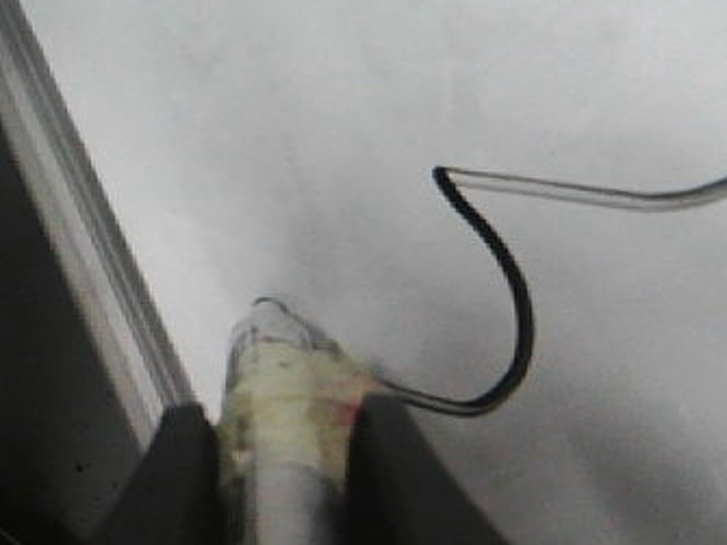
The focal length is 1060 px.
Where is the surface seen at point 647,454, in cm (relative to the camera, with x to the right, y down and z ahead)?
(4.2, 2.7, 16.5)

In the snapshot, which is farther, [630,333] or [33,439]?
[33,439]

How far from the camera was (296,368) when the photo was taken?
0.13 metres

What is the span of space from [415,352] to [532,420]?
0.079 feet

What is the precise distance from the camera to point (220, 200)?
216mm

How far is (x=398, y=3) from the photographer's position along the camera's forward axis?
0.18 metres

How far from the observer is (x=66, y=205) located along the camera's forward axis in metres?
0.24

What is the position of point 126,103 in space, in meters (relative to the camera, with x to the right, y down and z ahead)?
(-0.053, -0.038, 0.233)

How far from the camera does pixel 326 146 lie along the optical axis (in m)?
0.20

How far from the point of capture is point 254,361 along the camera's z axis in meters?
0.13

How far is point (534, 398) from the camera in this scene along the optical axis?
175 millimetres

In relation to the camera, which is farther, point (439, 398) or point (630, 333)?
point (439, 398)

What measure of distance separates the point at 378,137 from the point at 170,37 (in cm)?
6.0

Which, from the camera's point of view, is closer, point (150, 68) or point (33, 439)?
point (150, 68)

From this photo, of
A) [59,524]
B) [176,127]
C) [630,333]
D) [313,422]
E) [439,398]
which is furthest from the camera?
[59,524]

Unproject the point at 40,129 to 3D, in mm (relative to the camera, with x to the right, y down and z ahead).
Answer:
(-78, -34, 249)

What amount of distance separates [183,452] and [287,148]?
111 mm

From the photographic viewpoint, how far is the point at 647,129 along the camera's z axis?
0.16m

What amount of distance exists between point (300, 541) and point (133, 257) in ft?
0.50

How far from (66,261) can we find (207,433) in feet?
0.48

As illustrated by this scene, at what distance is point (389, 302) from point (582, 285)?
38mm

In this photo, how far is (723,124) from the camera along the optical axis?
0.502 ft

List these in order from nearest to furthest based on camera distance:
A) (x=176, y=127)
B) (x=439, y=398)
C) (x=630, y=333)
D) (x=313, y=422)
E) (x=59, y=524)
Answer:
(x=313, y=422) < (x=630, y=333) < (x=439, y=398) < (x=176, y=127) < (x=59, y=524)
